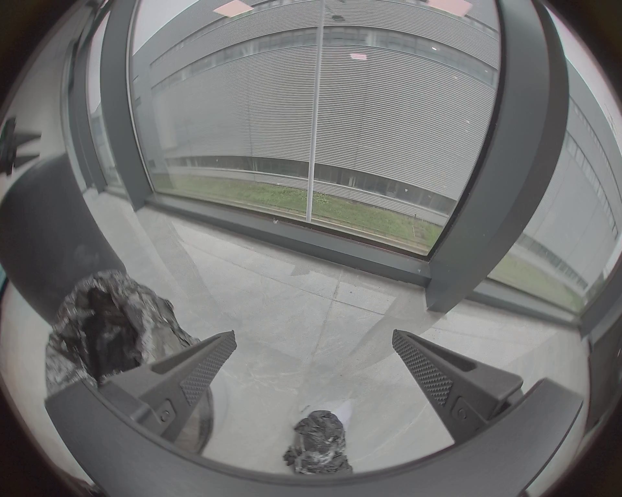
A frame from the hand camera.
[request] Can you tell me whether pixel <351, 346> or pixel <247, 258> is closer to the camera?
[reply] pixel <351, 346>
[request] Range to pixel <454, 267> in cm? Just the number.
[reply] 29.8
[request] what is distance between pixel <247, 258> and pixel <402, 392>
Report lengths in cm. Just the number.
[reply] 51.1
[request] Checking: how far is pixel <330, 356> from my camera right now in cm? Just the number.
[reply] 31.3
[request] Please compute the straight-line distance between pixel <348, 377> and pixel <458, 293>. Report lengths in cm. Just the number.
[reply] 29.1
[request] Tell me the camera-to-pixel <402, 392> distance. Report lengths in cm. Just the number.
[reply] 25.1
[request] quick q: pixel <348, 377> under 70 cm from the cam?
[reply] yes
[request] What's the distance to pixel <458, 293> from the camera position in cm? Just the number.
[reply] 28.3
